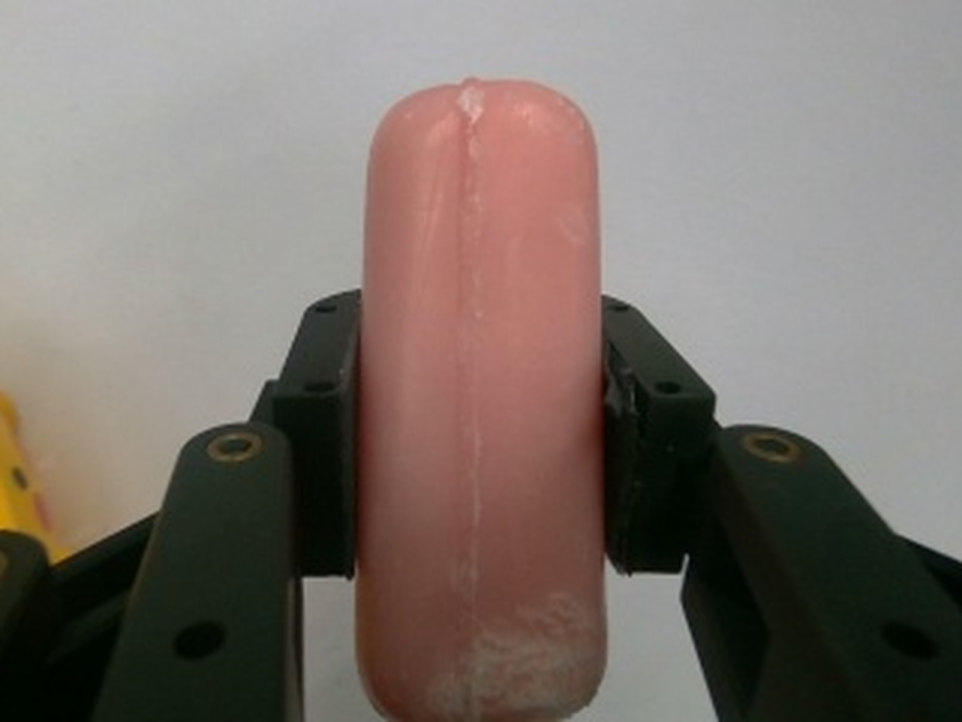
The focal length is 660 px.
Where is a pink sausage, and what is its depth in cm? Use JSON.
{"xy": [479, 413], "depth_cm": 7.9}
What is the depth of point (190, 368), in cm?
20.7
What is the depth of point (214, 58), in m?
0.240
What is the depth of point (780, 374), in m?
0.223
